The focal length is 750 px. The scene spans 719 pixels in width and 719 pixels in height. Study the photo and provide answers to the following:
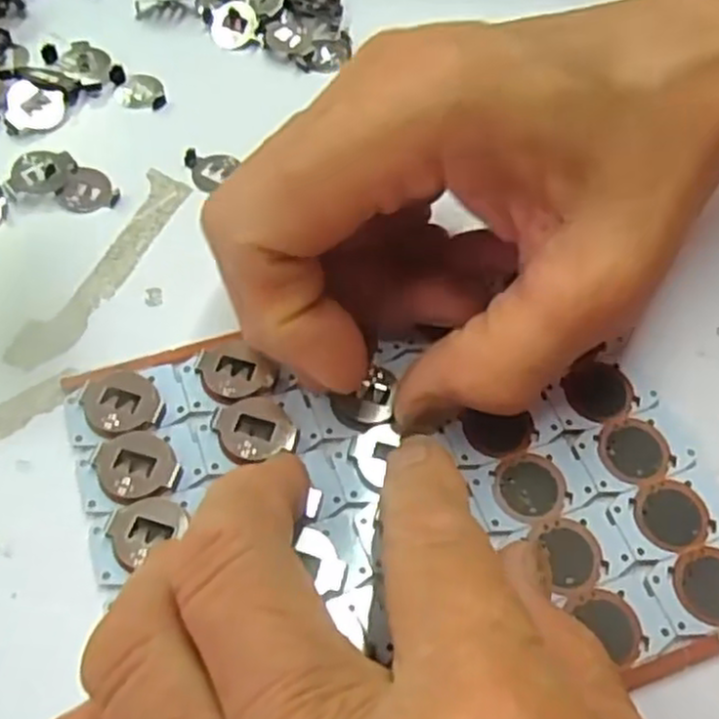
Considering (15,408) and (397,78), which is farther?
(15,408)

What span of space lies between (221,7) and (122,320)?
0.436ft

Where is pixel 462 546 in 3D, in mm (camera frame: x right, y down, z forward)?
(18, 33, 131)

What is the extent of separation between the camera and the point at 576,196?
0.15 m

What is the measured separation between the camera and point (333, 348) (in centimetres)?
17.4

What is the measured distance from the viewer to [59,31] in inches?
10.64

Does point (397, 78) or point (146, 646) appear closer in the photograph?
point (146, 646)

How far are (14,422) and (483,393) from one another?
11.9 cm

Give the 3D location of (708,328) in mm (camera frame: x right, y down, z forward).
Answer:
(101, -9, 218)

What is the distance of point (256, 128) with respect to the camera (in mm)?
253

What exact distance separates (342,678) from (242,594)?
0.02 meters

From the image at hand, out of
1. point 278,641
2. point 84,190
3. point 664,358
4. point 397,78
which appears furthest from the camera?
point 84,190

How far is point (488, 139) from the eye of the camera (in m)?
0.15

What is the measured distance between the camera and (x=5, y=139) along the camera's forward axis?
24.3 centimetres

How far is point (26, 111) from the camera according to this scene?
0.800 ft

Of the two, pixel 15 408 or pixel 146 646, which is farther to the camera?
pixel 15 408

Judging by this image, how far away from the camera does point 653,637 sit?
0.17 m

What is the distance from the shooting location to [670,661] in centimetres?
16.9

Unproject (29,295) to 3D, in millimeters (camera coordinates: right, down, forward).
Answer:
(-94, -18, 214)

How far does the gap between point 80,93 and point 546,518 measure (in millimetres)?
201

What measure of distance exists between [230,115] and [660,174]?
151mm

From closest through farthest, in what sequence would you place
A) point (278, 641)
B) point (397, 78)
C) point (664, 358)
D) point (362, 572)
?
point (278, 641) < point (397, 78) < point (362, 572) < point (664, 358)

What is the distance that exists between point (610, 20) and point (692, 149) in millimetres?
34
